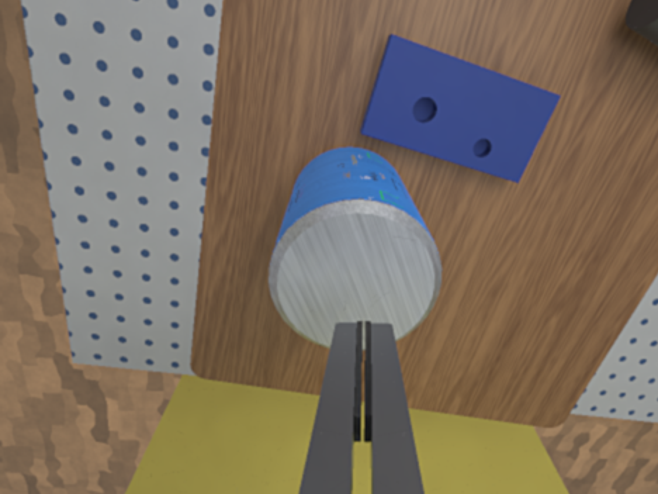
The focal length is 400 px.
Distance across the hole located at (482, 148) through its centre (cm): 1.1
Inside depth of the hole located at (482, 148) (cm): 0.8
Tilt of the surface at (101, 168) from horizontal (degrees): 0
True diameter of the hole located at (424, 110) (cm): 1.4
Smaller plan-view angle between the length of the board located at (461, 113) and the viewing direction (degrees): 76
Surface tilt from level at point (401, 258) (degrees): 0
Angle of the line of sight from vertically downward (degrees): 25
